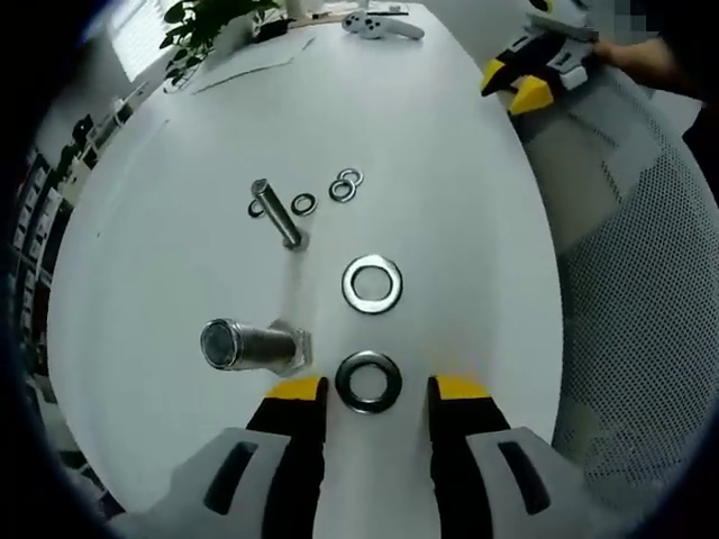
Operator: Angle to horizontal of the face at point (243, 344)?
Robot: 89 degrees
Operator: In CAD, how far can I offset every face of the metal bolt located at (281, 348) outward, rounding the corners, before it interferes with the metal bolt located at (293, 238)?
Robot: 0.045 meters
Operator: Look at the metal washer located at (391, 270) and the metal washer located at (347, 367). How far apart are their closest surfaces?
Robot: 0.022 meters
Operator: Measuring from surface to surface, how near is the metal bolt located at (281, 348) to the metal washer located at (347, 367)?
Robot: 0.016 meters
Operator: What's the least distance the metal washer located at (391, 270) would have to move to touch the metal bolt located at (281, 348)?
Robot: 0.030 meters
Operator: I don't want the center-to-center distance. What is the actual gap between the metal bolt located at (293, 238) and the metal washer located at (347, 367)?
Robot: 0.074 meters
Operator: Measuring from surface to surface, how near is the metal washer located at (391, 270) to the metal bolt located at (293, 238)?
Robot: 0.032 meters
